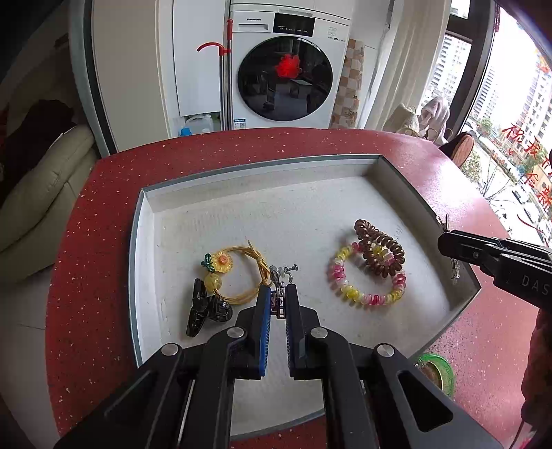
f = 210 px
<question>I'd like to know the distance between the spot at (x=308, y=353) and the spot at (x=253, y=346). In metres, please. Roughly is fine.</question>
<answer>0.02 m</answer>
<question>Could you estimate how far the spot at (x=328, y=199) is from the camera in metres? Roughly is fine.</question>
<answer>0.23 m</answer>
<question>What depth would a depth sensor at the camera report for the spot at (x=220, y=306) in metres? Roughly is fine.</question>
<answer>0.14 m</answer>
